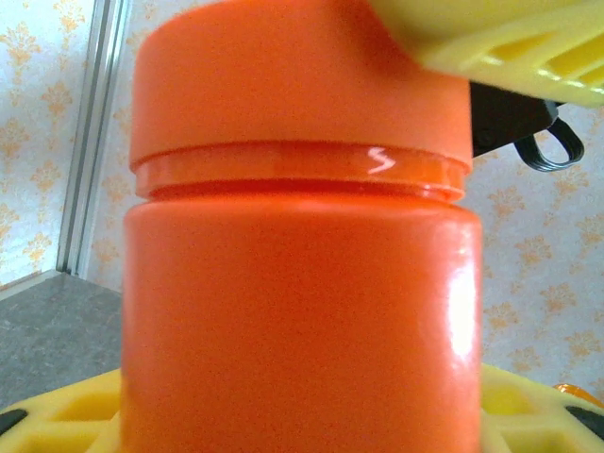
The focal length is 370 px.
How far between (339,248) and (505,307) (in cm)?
68.6

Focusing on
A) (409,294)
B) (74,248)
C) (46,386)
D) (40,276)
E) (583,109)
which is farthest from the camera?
(74,248)

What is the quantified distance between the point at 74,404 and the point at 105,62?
66.8 cm

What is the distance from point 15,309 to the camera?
1.704 ft

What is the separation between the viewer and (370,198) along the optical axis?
50mm

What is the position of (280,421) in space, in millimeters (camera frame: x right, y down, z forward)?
(-2, 25, 48)

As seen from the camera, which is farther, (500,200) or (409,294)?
(500,200)

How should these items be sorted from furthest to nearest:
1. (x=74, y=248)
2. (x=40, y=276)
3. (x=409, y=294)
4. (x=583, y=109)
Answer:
(x=74, y=248)
(x=40, y=276)
(x=583, y=109)
(x=409, y=294)

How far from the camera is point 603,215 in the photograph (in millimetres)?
570

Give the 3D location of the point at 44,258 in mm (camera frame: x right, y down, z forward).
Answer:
(-448, 54, 652)

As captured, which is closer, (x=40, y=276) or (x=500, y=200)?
(x=500, y=200)

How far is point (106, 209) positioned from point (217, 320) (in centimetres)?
71.6

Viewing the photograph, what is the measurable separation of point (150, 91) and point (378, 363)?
0.051 metres

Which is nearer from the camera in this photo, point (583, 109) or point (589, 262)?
point (583, 109)

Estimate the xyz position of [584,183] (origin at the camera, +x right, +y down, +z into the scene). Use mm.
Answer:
(441, -67, 565)

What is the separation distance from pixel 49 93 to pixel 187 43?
2.079 feet

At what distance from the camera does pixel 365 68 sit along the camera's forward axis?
4.7 cm

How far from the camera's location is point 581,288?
598 millimetres

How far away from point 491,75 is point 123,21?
2.312ft

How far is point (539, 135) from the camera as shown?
0.550 meters

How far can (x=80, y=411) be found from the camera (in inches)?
2.60

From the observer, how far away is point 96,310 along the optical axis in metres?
0.569

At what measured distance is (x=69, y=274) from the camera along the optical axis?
0.685 m
